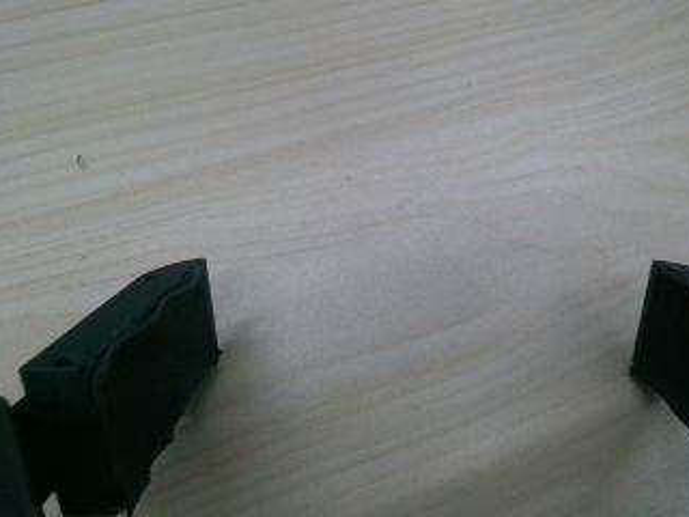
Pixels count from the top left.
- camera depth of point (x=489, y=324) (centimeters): 10.0
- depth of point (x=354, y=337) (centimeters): 10.1
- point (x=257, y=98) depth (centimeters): 13.6
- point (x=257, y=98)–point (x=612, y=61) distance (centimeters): 10.5
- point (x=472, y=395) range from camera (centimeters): 9.3
